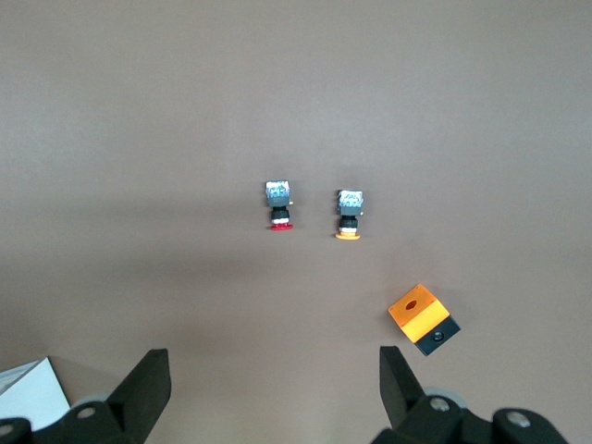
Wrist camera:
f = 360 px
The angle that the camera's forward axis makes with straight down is 10°.
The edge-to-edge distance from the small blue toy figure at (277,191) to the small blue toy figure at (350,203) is 0.068 meters.
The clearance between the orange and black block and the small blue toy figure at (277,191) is 0.212 meters.
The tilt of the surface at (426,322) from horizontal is 8°.
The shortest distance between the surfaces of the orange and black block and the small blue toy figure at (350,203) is 0.128 meters.
